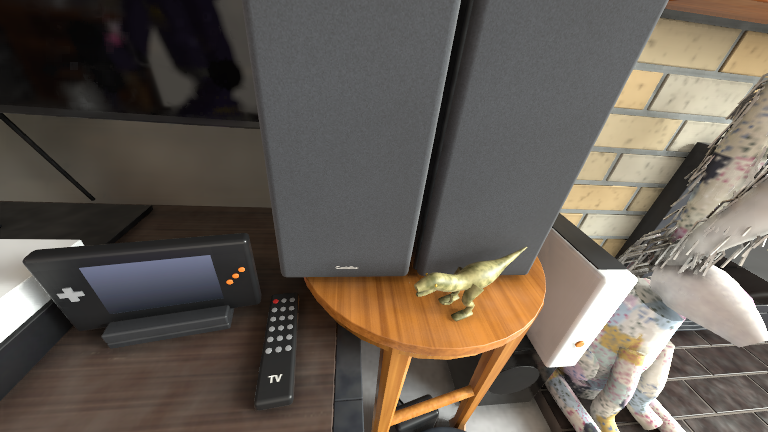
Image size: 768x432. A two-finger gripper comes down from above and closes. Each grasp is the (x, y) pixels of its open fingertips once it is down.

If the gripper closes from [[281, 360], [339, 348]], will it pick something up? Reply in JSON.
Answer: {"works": false, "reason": "finger_hits_object"}

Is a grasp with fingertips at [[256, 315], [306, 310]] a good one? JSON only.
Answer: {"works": false, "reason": "off_balance"}

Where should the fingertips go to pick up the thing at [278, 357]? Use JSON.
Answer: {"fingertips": [[256, 348], [305, 341]]}

